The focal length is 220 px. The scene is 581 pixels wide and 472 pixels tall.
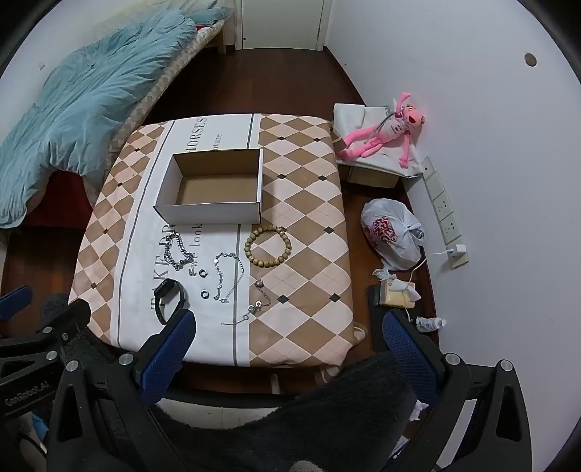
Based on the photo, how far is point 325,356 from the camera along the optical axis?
31.9 cm

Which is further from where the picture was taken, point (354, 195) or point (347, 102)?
point (347, 102)

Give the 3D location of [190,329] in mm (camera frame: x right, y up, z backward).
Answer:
(-47, -39, -94)

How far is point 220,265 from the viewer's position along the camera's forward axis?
0.36m

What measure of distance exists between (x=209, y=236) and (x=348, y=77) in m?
1.74

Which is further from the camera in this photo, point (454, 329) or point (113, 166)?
point (454, 329)

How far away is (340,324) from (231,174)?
0.35 m

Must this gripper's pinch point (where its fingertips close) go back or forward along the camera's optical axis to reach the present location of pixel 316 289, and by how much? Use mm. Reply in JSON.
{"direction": "forward", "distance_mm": 229}

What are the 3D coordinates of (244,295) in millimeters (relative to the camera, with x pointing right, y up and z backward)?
(-70, -77, -346)

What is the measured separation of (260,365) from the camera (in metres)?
0.32

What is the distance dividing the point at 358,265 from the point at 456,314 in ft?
1.43

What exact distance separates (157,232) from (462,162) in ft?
2.86

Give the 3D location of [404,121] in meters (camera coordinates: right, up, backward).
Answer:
(0.461, 0.501, -0.707)

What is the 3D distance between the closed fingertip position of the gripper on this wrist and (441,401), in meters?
0.10

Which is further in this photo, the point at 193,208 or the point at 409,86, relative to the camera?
the point at 409,86

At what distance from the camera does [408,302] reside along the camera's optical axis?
72.0cm

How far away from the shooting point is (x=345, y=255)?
0.38 meters

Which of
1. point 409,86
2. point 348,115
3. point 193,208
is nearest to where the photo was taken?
point 193,208

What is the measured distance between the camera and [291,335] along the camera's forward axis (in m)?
0.33

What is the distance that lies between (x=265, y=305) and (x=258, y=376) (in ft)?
1.56

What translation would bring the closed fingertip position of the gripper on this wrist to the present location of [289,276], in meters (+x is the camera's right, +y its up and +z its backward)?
(0.001, -0.011, -0.234)

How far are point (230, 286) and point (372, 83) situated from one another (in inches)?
54.86

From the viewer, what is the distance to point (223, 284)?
350 mm

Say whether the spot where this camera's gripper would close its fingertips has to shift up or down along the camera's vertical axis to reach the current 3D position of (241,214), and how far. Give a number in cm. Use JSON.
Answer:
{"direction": "up", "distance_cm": 9.0}

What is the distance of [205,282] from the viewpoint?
348mm

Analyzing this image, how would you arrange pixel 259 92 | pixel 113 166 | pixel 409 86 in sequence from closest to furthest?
pixel 113 166 → pixel 409 86 → pixel 259 92

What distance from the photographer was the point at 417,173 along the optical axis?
778 mm
